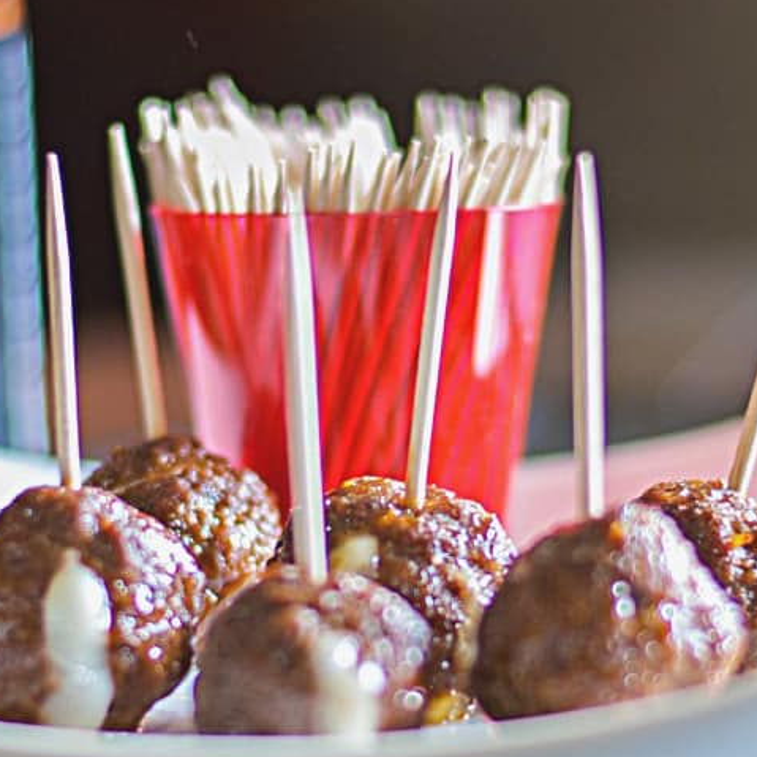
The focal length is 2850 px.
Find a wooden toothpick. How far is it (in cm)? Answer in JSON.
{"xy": [304, 403], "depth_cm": 32.3}
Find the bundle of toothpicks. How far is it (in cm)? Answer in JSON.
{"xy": [351, 152], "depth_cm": 40.9}
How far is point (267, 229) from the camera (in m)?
0.415
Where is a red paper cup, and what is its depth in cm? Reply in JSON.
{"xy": [362, 337], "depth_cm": 42.0}
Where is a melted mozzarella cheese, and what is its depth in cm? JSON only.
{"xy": [78, 645], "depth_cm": 32.4}
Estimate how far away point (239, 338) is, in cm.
42.4
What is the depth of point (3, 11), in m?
0.477
